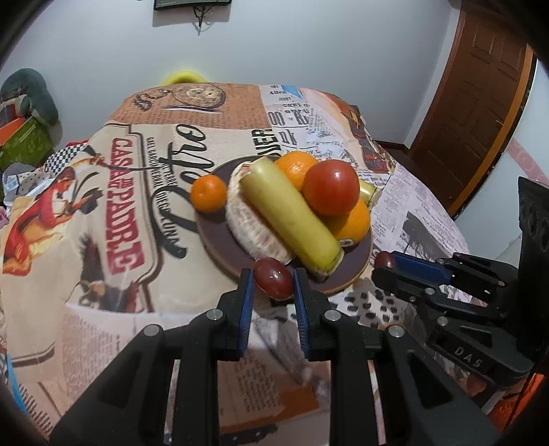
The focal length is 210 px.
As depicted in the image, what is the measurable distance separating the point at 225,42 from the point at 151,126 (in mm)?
938

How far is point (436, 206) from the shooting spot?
0.323 m

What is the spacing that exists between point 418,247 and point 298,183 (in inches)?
7.78

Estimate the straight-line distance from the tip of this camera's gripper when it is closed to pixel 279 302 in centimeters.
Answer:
5.3

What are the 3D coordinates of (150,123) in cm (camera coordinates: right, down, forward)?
(-22.9, -17.9, 30.8)

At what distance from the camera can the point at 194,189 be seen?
17.2 cm

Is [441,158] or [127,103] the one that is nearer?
[127,103]

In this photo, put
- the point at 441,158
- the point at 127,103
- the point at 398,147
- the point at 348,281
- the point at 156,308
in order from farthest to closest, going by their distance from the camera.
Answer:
the point at 398,147 > the point at 441,158 > the point at 127,103 > the point at 348,281 > the point at 156,308

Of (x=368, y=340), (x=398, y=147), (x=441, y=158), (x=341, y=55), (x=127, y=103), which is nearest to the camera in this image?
(x=368, y=340)

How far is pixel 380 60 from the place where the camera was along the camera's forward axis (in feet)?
3.533

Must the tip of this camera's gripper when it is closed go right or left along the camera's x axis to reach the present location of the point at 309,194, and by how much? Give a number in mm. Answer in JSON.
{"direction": "right", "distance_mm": 27}

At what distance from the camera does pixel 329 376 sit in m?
0.130

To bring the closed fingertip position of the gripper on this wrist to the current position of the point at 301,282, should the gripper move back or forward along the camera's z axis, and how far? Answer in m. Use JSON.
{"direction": "back", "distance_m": 0.029}

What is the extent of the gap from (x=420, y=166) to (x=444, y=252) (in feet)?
6.482

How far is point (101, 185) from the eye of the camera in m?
0.201

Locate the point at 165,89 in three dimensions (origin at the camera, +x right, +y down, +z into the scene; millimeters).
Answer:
(-253, -303, 369)

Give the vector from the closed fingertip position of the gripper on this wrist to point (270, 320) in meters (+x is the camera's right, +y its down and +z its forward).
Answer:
(-0.004, 0.046, 0.026)

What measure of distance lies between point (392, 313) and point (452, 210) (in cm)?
123.5

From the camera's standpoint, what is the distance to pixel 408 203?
29.8cm

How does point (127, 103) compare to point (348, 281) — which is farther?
point (127, 103)

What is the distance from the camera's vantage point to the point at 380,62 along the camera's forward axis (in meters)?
1.086

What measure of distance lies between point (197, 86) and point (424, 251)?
22.67 inches

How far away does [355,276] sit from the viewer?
18.0 cm

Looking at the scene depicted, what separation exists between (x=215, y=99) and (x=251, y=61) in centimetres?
82.6

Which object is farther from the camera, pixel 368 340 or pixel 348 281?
pixel 348 281

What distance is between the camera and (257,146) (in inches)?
13.38

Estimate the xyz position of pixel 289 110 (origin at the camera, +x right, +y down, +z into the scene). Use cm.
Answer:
(3.2, -25.0, 43.0)
